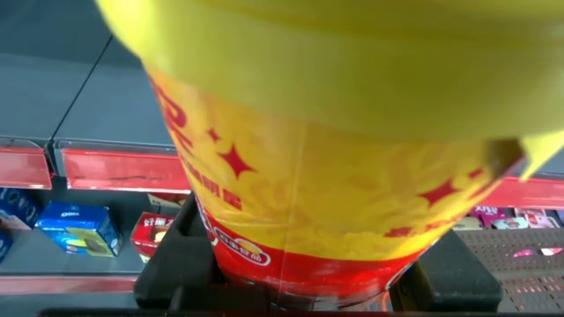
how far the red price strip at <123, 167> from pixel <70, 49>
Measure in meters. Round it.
0.19 meters
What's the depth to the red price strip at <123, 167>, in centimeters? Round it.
27 centimeters
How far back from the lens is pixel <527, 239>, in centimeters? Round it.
39 centimeters
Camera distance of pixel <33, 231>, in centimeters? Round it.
59 centimeters
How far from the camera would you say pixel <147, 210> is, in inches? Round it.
26 inches
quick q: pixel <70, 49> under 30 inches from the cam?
yes
